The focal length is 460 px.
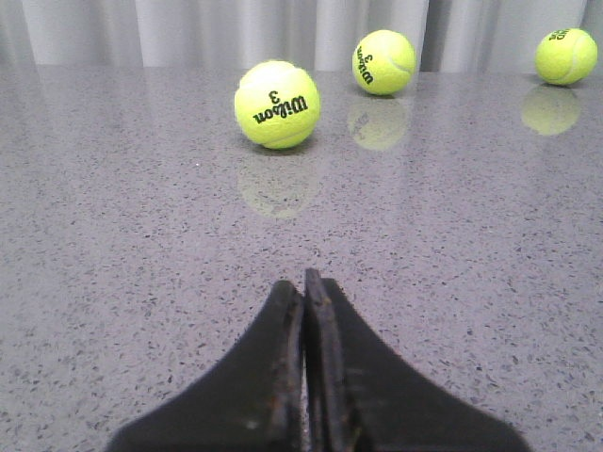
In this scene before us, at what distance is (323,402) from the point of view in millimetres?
85

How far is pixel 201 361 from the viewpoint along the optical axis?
18.4 cm

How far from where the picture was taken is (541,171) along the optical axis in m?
0.347

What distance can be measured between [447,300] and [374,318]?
38mm

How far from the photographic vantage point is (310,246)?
256 mm

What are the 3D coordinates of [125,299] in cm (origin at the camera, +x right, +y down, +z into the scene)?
(-8.2, 4.4, 21.5)

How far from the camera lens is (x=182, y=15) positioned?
2.005 ft

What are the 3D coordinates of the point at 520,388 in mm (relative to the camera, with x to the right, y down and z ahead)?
(82, 69, 175)

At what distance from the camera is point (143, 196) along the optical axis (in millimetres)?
304

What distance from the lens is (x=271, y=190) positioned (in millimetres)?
314

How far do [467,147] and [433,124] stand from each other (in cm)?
5.8

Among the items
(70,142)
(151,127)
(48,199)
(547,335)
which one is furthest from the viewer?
(151,127)

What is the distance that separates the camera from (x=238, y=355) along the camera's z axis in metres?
0.082

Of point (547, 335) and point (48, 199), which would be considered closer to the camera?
point (547, 335)

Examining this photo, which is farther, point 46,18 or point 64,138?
point 46,18

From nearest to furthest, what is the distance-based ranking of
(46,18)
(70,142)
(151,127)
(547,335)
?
(547,335) < (70,142) < (151,127) < (46,18)

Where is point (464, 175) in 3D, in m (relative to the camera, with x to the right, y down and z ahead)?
(0.118, -0.022, 0.340)

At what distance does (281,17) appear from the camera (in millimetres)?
626

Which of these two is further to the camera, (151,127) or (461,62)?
(461,62)

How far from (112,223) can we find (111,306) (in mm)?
76

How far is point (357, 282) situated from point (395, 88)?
0.329 m

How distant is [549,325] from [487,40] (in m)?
0.540

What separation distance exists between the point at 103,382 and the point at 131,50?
55.1 centimetres
